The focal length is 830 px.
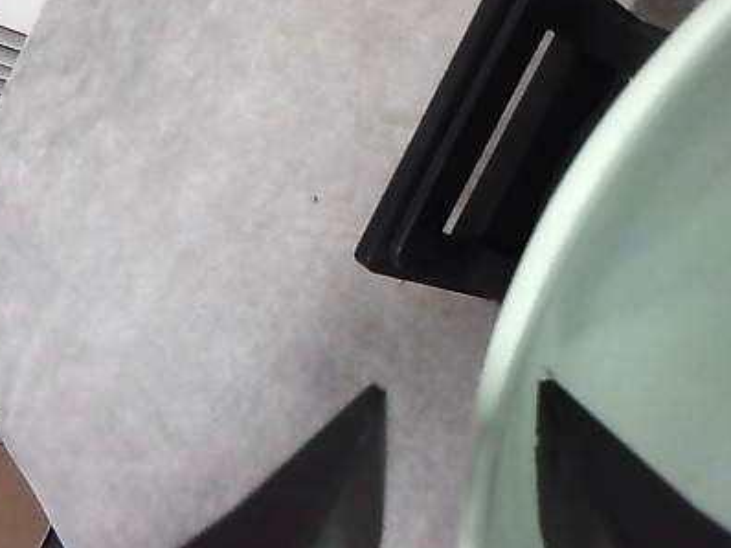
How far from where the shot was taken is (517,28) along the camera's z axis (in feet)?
0.744

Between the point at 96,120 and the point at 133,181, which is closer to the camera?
the point at 133,181

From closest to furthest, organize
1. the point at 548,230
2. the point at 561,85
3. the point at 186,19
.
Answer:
1. the point at 548,230
2. the point at 561,85
3. the point at 186,19

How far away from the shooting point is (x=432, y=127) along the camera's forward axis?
23.8cm

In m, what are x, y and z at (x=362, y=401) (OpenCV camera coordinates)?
(0.000, 0.018, 0.117)

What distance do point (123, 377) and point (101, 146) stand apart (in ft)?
0.498

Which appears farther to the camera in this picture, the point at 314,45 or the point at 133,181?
the point at 133,181

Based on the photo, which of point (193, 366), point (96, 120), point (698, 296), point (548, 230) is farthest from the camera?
point (96, 120)

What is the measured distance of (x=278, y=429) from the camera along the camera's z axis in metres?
0.403

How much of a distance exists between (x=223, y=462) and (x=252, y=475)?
0.022 meters

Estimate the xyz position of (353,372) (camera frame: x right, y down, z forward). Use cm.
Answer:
(-0.5, 4.4, 37.5)

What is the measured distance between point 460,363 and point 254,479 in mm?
131

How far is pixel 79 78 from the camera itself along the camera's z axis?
57.4 centimetres

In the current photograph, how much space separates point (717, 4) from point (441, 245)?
0.168m

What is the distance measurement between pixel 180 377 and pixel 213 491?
64mm

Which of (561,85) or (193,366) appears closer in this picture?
(561,85)

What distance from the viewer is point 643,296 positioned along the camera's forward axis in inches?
5.60

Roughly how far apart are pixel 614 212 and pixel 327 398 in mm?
268

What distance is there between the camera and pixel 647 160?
0.125 meters

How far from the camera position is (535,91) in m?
0.257

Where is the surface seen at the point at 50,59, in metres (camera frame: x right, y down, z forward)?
(-0.220, -0.151, 0.602)

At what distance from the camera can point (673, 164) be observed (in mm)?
131

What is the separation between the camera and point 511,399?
4.34 inches
